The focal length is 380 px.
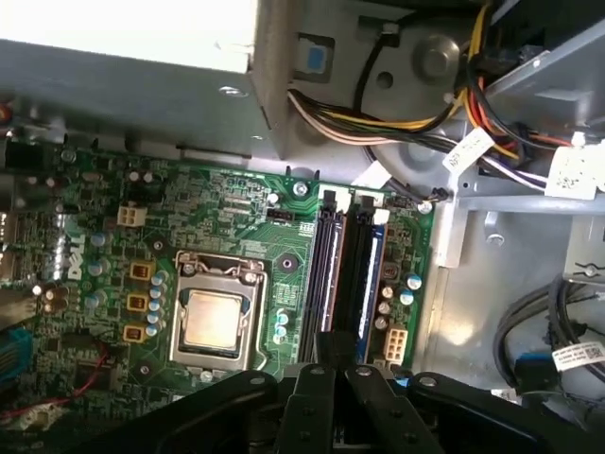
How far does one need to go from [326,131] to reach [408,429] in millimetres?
157

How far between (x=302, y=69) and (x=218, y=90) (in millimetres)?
147

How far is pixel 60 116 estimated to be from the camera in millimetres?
169

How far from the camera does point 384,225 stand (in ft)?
0.641

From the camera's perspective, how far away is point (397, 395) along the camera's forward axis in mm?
102

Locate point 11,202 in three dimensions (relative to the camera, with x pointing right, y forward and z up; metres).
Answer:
(-0.146, 0.185, 0.014)

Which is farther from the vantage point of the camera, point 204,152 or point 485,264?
point 485,264

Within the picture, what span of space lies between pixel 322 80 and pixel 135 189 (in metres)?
0.125

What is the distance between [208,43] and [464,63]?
0.572ft

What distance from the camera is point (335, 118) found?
203 mm

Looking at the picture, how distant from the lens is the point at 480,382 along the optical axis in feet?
0.791

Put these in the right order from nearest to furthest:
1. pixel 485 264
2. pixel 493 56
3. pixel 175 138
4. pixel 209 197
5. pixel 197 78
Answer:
pixel 197 78, pixel 493 56, pixel 175 138, pixel 209 197, pixel 485 264

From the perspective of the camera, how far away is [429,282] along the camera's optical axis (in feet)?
0.754

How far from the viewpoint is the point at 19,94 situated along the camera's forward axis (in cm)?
12.5

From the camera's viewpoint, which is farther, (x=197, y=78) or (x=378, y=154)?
(x=378, y=154)

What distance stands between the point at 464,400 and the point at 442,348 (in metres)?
0.156

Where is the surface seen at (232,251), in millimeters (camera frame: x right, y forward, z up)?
(-41, 216, -12)

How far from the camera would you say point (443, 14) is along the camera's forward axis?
0.213 meters

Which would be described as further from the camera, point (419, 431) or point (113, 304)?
point (113, 304)

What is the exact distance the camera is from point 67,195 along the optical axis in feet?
0.694

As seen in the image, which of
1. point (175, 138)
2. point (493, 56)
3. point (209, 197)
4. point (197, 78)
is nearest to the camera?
point (197, 78)

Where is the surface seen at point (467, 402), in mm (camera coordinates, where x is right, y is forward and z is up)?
(42, 95, -44)

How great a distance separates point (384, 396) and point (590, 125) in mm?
189
